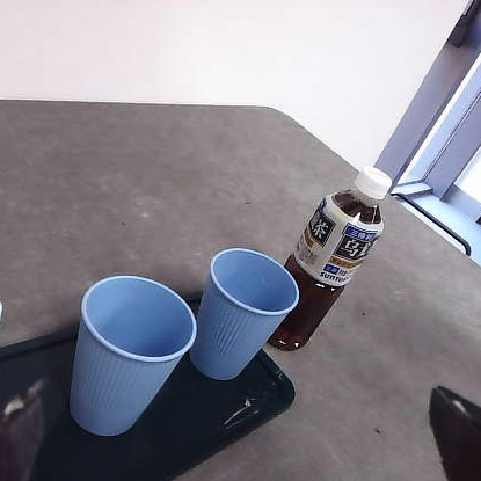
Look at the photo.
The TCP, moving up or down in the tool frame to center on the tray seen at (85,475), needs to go 200 millimetres down.
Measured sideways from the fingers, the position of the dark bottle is 96 millimetres to the right.
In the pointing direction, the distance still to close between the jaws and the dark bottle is 352 millimetres.
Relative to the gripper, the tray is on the left.
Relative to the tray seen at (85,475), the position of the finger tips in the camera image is higher.
